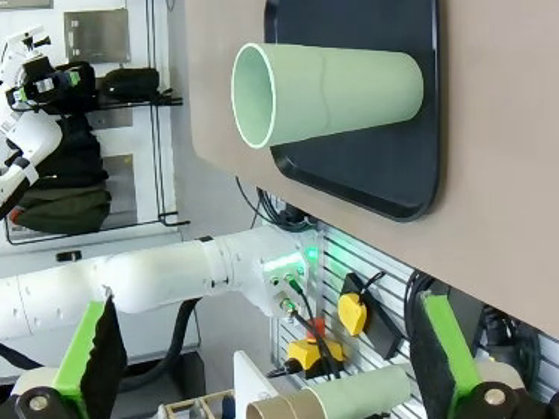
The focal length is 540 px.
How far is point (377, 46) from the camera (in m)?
0.532
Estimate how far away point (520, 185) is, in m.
0.385
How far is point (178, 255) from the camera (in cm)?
94.2
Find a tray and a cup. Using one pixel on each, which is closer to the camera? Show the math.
Tray: pixel (374, 0), depth ≈ 52.3 cm
Cup: pixel (295, 91), depth ≈ 41.0 cm
Compare the depths: 41.0 < 52.3
Answer: cup
